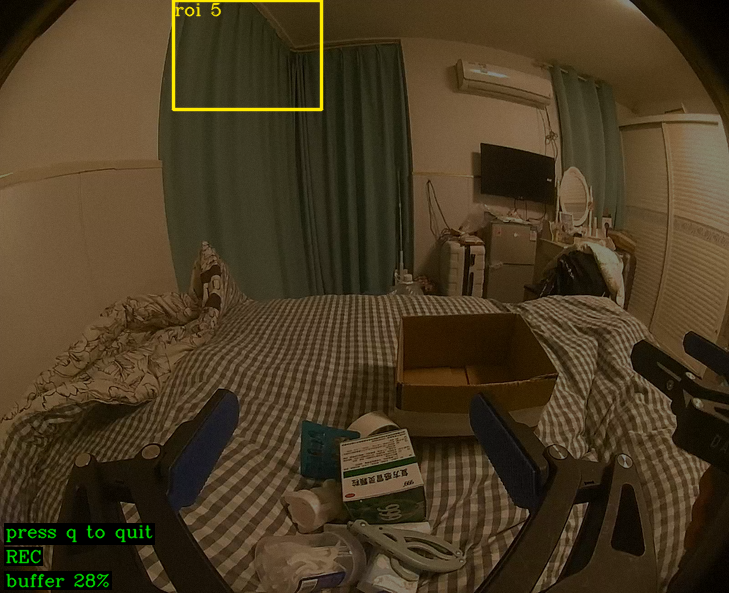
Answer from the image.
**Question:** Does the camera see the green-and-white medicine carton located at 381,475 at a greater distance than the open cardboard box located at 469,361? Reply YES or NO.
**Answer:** NO

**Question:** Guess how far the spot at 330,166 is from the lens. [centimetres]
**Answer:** Somewhere near 213.5 cm.

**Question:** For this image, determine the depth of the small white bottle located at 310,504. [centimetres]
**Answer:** Its depth is about 23.7 cm.

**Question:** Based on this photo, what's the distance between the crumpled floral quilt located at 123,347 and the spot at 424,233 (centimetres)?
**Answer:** Around 220.4 cm, point to point.

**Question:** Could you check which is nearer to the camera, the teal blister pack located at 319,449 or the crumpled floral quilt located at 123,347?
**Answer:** The closer one is the teal blister pack.

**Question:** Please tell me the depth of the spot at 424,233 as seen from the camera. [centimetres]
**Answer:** 223.5 cm.

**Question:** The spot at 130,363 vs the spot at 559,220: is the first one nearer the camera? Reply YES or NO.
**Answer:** YES

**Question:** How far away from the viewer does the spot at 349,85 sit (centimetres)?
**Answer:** Maybe 183.9 cm.

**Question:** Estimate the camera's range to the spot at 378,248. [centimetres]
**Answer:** It's about 237.9 cm away.

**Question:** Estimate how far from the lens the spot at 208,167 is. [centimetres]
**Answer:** It's roughly 98.7 cm from the lens.

